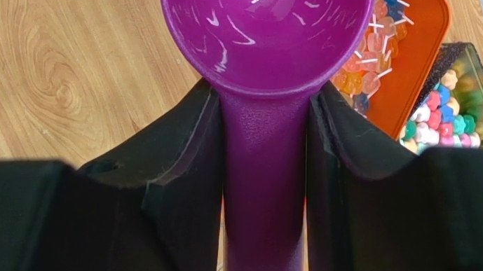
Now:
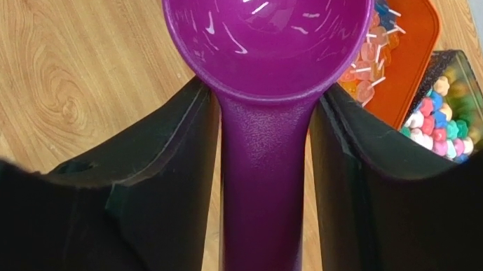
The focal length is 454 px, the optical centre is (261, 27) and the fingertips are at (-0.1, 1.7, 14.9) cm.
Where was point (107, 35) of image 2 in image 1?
[104, 17]
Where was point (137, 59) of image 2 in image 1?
[135, 43]
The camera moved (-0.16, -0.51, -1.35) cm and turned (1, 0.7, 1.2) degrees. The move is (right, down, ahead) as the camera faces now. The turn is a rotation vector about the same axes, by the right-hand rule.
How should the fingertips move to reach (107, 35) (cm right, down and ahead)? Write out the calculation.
Same point in image 1: (104, 17)
Lens distortion: small
Without the rotation = (104, 17) rotated by (-1, -0.7, -1.2) degrees = (98, 28)
Parallax in x = 98 − 107 = -9 px, too small to triangulate
Estimated depth ≈ 32.9 cm
Right of the camera = (x − centre x) × depth ÷ focal length = (107 − 261) × 32.9 ÷ 454 = -11.2 cm
Down from the camera = (y − centre y) × depth ÷ focal length = (35 − 27) × 32.9 ÷ 454 = 0.6 cm
Offset = (right, down, depth) − fingertips = (-11.2, 0.6, 32.9) − (-0.1, 1.7, 14.9) = (-11.1, -1.1, 18.0) cm
Between the fingers? no
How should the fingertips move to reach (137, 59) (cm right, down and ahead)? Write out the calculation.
Same point in image 1: (135, 43)
Lens distortion: small
Without the rotation = (135, 43) rotated by (-1, -0.7, -1.2) degrees = (129, 54)
Parallax in x = 129 − 137 = -8 px, too small to triangulate
Estimated depth ≈ 34.2 cm
Right of the camera = (x − centre x) × depth ÷ focal length = (137 − 261) × 34.2 ÷ 454 = -9.3 cm
Down from the camera = (y − centre y) × depth ÷ focal length = (59 − 27) × 34.2 ÷ 454 = 2.4 cm
Offset = (right, down, depth) − fingertips = (-9.3, 2.4, 34.2) − (-0.1, 1.7, 14.9) = (-9.2, 0.7, 19.3) cm
Between the fingers? no
